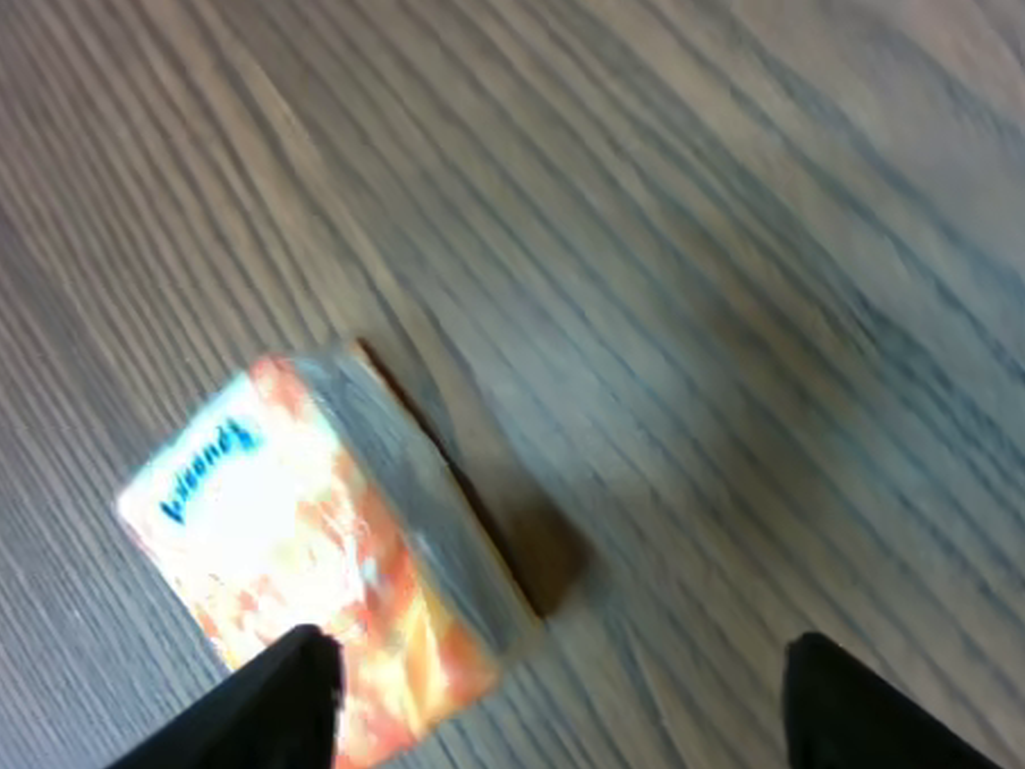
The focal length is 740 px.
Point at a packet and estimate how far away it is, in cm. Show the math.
Pixel: (295, 511)
Opposite edges: (216, 397), (445, 715)
Apparent size = √((445 − 216)² + (715 − 397)²) = 392 px
True size ≈ 7.2 cm
Distance from the camera = focal length × true size ÷ apparent size = 740 × 7.2 ÷ 392 = 13.6 cm
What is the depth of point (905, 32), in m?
0.13
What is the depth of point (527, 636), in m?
0.15
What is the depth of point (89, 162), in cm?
16.9
